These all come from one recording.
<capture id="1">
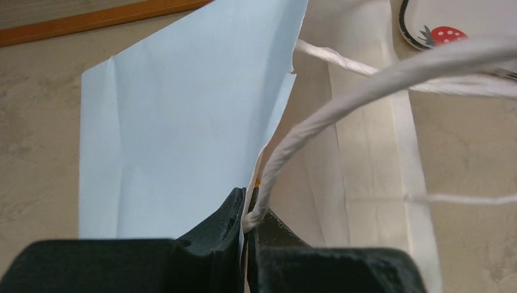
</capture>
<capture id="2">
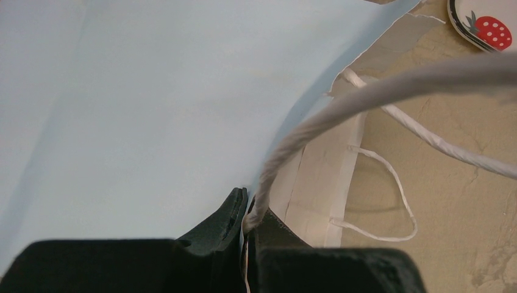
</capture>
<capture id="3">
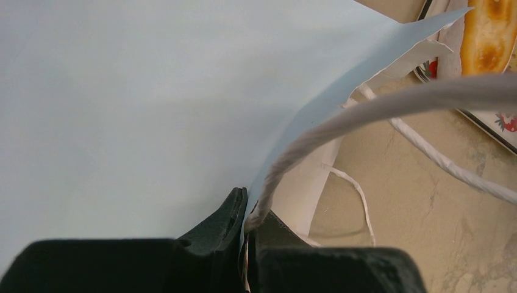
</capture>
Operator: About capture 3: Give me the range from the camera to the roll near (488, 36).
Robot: The roll near (488, 36) sits about 0.291 m away.
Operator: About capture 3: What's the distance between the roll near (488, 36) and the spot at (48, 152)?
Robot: approx 0.468 m
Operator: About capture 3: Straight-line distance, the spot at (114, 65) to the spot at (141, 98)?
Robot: It's about 0.038 m.
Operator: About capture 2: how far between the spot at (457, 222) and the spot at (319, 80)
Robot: That's roughly 0.229 m.
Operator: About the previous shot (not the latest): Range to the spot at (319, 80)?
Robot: The spot at (319, 80) sits about 0.290 m away.
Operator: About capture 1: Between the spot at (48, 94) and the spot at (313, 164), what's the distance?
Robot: That's roughly 0.375 m.
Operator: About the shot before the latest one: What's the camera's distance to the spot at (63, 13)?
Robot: 0.280 m or so.
